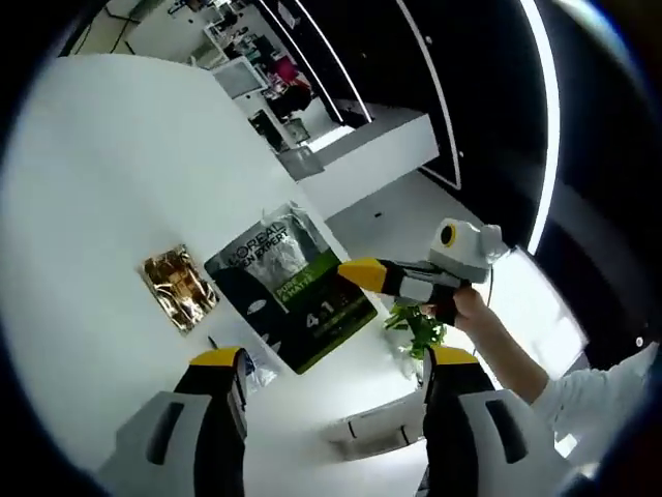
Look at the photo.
From the camera's viewpoint, is the green pouch at (292, 283) closer in than pixel (367, 345)?
=> Yep.
Say the depth of pixel (235, 173). Measure in inches.
=> Approx. 14.8 inches.
how far away is pixel (305, 189) from the camera in this shot
Measure in inches.
=> Approx. 114.4 inches.
